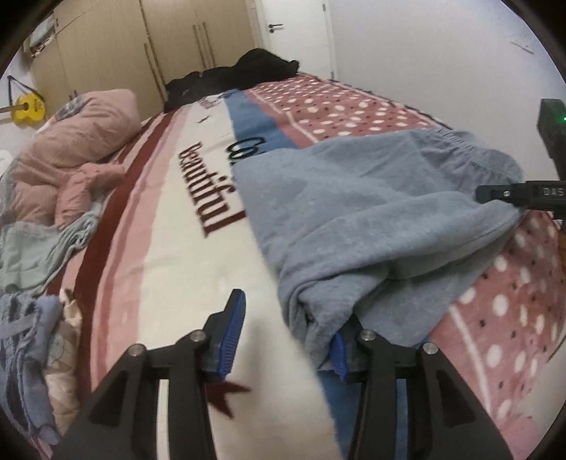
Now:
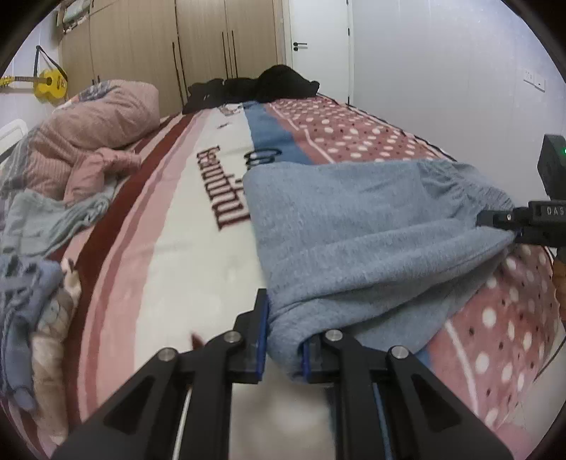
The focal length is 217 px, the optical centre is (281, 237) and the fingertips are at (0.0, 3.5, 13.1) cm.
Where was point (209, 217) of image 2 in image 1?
[195, 223]
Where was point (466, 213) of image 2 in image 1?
[471, 181]
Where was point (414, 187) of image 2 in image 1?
[413, 159]
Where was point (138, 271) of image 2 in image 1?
[131, 292]
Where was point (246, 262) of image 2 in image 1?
[236, 268]
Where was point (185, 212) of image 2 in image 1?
[170, 221]
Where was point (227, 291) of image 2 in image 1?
[219, 302]
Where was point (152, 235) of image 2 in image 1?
[141, 251]
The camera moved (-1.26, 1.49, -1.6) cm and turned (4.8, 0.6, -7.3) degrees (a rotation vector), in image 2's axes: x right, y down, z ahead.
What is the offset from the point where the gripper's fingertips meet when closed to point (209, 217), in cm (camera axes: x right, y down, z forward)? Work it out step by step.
In image 1: (195, 223)
Lens distortion: too large to triangulate
Depth by eye ≈ 24.1 cm
Right of the camera ≈ -8.3 cm
Down from the camera ≈ -2.3 cm
From the fingertips = (right, down, depth) − fingertips = (-8.3, -2.3, 24.1) − (0.0, 3.5, 13.1) = (-8.3, -5.8, 11.0) cm
Between the fingers? no
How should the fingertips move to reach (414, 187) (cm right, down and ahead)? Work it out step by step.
In image 1: (413, 159)
Lens distortion: too large to triangulate
Depth by eye ≈ 20.2 cm
Right of the camera ≈ 14.6 cm
Down from the camera ≈ -5.6 cm
From the fingertips = (right, down, depth) − fingertips = (14.6, -5.6, 20.2) − (0.0, 3.5, 13.1) = (14.6, -9.1, 7.1) cm
Between the fingers? no
